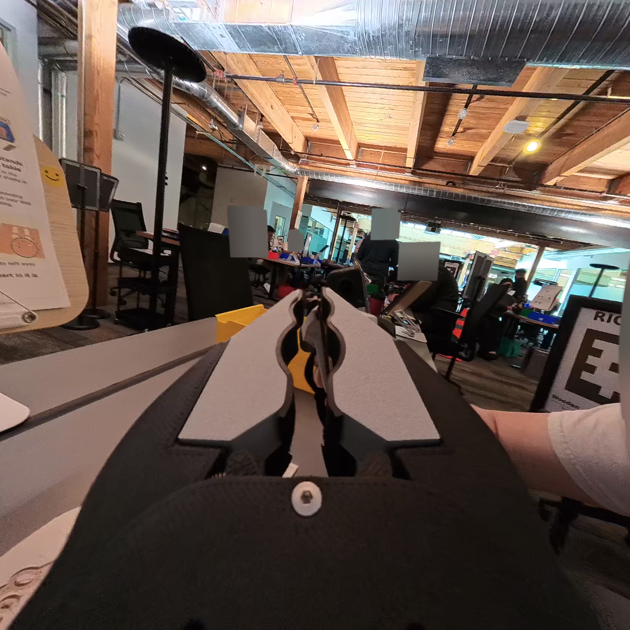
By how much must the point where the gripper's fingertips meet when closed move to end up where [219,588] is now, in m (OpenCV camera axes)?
(-0.014, 0.056, -0.113)

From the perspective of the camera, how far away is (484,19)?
5.581 ft

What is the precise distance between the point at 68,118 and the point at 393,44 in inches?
162.05

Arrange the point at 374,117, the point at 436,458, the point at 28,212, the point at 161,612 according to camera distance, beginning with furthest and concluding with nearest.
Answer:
the point at 374,117 → the point at 28,212 → the point at 436,458 → the point at 161,612

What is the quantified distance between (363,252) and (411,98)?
2.494m

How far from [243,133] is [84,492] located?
214.00 inches

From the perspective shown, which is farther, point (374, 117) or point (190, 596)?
point (374, 117)

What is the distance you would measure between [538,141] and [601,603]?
5602 mm

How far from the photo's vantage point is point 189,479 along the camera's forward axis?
5.7 centimetres

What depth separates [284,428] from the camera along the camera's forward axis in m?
0.073

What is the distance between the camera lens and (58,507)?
24.3 cm

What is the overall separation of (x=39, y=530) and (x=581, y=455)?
53.5 cm

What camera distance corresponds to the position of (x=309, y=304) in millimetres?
196

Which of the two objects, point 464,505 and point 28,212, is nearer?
point 464,505

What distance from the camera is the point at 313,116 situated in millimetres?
4974

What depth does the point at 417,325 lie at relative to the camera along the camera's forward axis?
5.040 ft

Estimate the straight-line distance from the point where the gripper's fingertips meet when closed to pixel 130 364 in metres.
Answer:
0.499

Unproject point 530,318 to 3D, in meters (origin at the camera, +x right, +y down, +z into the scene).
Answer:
(3.111, 0.050, 3.811)

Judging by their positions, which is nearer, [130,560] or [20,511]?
[130,560]

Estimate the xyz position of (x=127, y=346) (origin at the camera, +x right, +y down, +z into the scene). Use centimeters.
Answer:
(-40.1, 6.6, 56.5)

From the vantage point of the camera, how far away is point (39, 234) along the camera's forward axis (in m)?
0.312

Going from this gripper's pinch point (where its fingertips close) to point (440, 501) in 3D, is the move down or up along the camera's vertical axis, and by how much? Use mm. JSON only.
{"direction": "down", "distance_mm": 49}

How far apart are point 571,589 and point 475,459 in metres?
0.021

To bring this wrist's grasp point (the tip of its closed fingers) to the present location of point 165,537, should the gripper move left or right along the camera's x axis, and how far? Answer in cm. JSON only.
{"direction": "left", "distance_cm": 2.5}

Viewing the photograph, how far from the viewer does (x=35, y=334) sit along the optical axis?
1.884m

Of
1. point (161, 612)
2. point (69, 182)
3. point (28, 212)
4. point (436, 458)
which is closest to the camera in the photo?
point (161, 612)

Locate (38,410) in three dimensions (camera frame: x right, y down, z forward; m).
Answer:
(-0.359, 0.124, 0.343)
